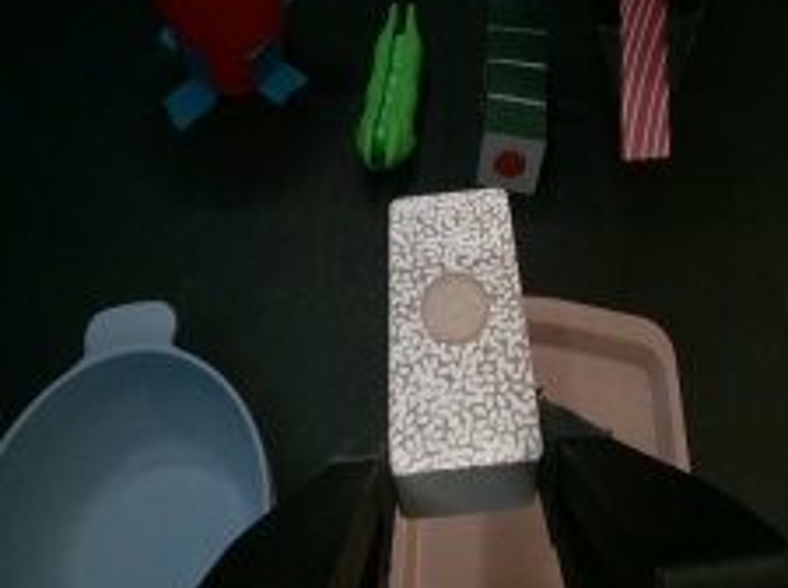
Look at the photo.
1. Depth estimate for the green sushi roll seen at (394, 78), please.
1: 28 in
2: 13 in
2
2. Depth estimate for the pale blue round dish seen at (124, 544), please.
1: 6 in
2: 2 in
3: 10 in
4: 3 in
3
3. Along whichever side is longest, how long is the green sushi roll seen at (394, 78)? No need to be exact.
4 in
4. Distance of the green sushi roll seen at (394, 78) relative to the pale blue round dish seen at (124, 544)?
1: 30 in
2: 10 in
3: 17 in
4: 5 in
2
5. Measured side to side, is the green sushi roll seen at (394, 78) larger than 2 in?
1: Yes
2: No
2
